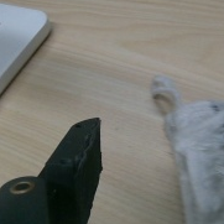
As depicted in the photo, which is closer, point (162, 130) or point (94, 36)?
point (162, 130)

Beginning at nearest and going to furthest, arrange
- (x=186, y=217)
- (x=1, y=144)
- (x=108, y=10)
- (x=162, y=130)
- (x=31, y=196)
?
(x=31, y=196)
(x=186, y=217)
(x=162, y=130)
(x=1, y=144)
(x=108, y=10)

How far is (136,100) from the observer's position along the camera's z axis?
168 mm

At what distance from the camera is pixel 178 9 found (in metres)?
0.211

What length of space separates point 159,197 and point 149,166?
0.69 inches

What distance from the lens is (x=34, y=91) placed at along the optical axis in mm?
194

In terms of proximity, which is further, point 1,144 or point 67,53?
point 67,53

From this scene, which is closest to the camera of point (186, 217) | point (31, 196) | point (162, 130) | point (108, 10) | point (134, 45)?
point (31, 196)

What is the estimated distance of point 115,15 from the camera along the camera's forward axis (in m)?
0.224

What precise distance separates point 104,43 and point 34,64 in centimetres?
5.5

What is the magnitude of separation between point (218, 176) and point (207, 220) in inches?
0.77

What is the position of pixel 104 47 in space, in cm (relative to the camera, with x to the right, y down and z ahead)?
(-0.5, -4.8, 20.4)

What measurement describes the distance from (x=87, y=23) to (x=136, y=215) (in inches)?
6.39

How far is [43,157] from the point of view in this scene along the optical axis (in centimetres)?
15.9

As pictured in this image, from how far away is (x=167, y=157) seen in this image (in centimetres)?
14.0

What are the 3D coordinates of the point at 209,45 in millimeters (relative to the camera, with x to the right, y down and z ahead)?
(68, -46, 180)

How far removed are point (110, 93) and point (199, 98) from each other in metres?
0.057

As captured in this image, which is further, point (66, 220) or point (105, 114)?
point (105, 114)

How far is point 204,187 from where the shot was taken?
110 mm

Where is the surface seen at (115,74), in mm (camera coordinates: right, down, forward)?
(3, -25, 185)

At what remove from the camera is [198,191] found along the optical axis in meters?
0.111

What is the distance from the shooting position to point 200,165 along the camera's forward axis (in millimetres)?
117

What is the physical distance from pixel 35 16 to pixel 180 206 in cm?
17.7
